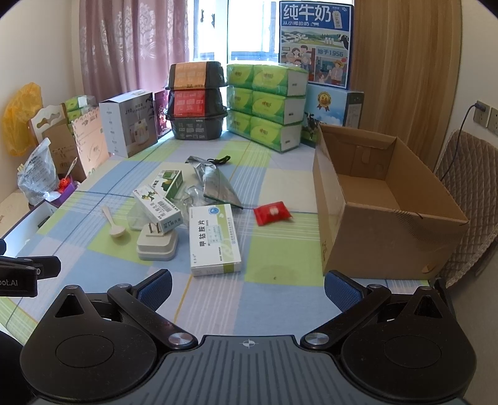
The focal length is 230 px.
At which pixel can you see a green-white box, and how far away, in inches? Write 'can't see it' for anything that's not in the picture.
=> x=169, y=182, 18.7 inches
Find a longer white carton. Give the pixel, then the depth in inches. Write 'can't see it' for anything that's not in the picture.
=> x=157, y=204, 14.5 inches
Where in the image do you see a red packet, and how far from the camera (in inches)? Write 'can't see it' for anything that's not in the picture.
=> x=271, y=212, 16.6 inches
